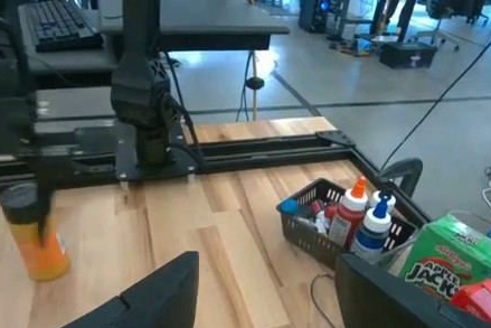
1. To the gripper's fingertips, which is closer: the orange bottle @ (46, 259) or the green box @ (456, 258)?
green box
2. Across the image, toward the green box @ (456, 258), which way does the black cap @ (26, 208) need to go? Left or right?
right
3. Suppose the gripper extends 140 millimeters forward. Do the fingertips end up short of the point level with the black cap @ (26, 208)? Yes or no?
yes
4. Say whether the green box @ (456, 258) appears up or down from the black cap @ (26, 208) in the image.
down
